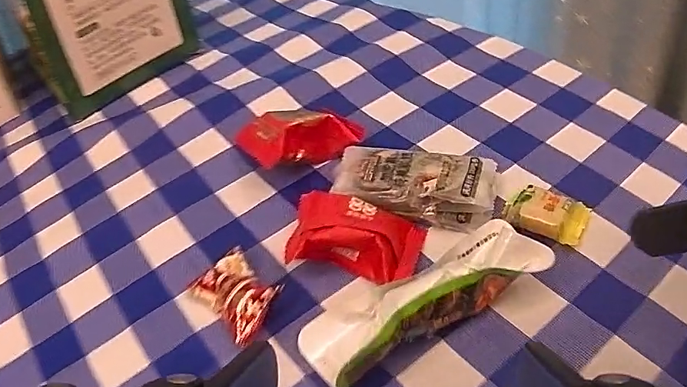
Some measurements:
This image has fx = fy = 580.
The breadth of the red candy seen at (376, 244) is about 3.5 centimetres.
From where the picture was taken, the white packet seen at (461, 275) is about 24.2 centimetres away.
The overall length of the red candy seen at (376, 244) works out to 6.2 centimetres.
